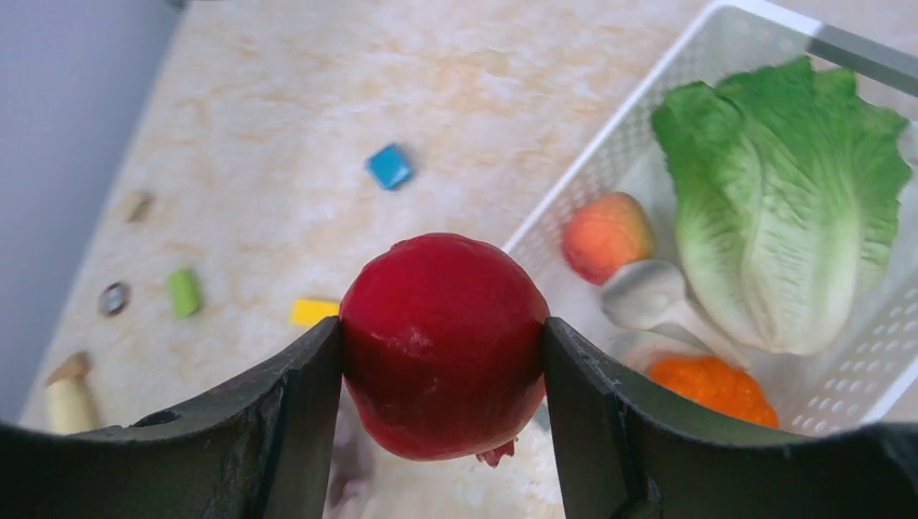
Let's figure out how wide the blue block is. Round it.
=> 3 centimetres
Depth comparison between the blue block and the lettuce: which is farther?
=> the blue block
Estimate depth: the white basket. Round it.
=> 28 centimetres
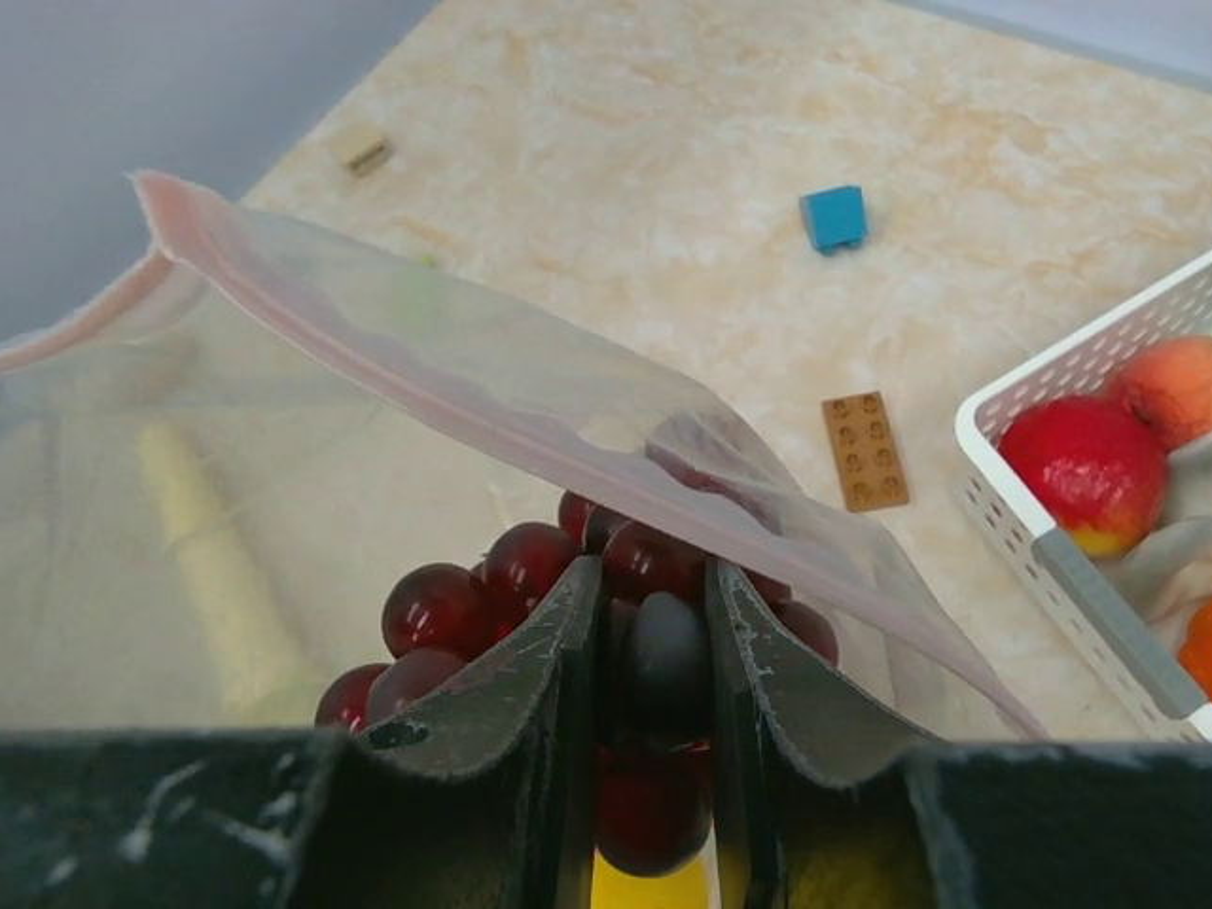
Estimate depth: the blue block. Round it.
=> 48 centimetres
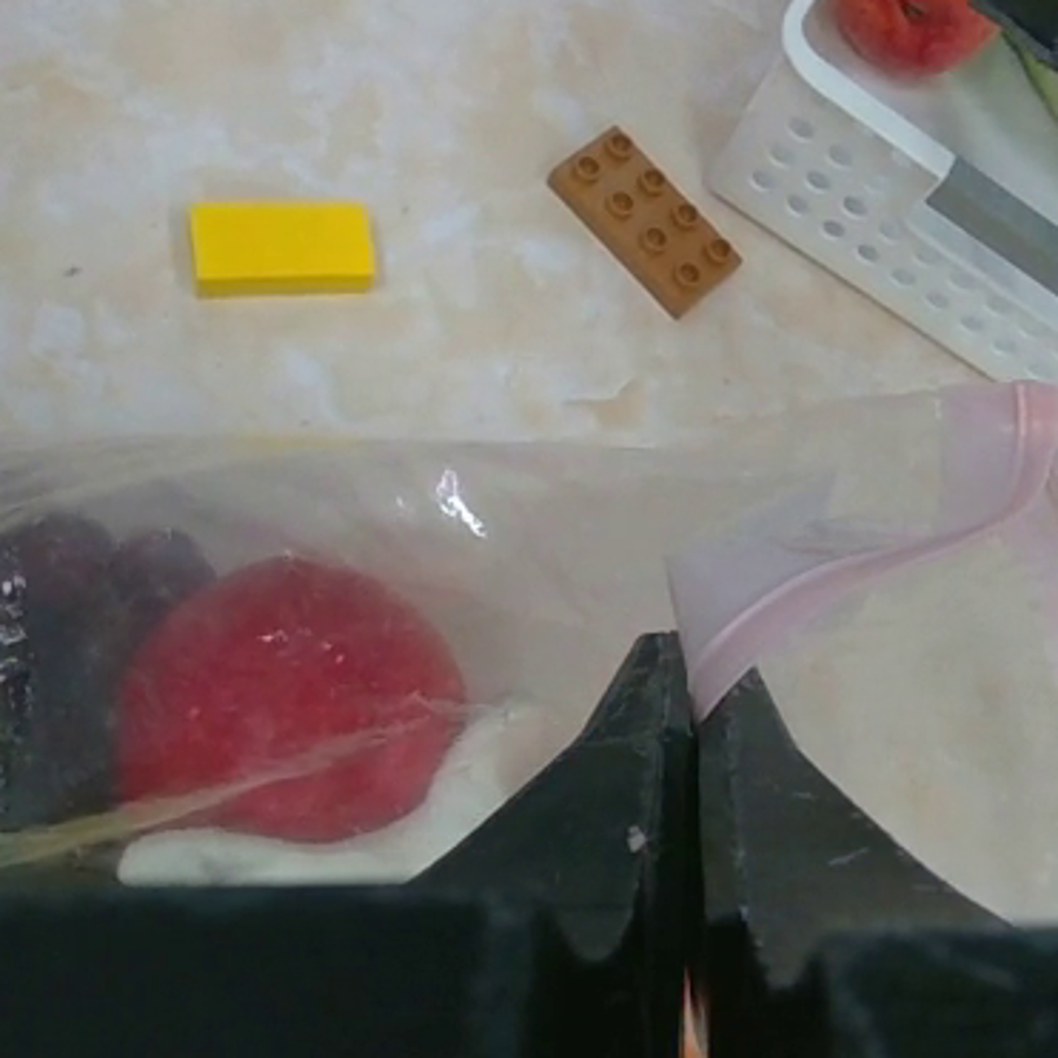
Estimate depth: the red fruit at <295, 671>. Round it.
=> 29 centimetres
